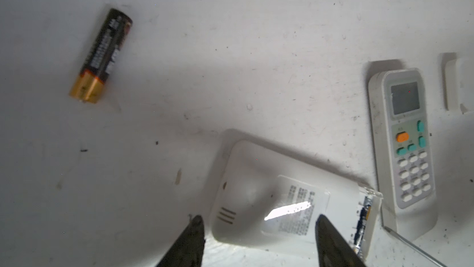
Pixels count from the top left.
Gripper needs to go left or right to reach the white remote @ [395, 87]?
right
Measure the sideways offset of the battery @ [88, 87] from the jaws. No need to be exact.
left 8 cm
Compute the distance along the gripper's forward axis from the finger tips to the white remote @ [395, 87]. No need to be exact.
9 cm
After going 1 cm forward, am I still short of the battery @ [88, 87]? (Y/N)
Y
